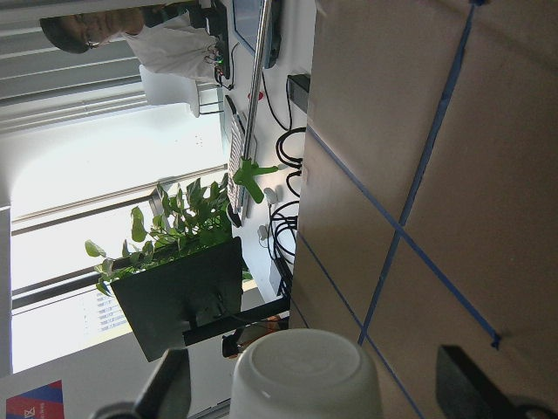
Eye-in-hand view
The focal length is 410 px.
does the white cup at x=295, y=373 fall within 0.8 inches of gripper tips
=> Yes
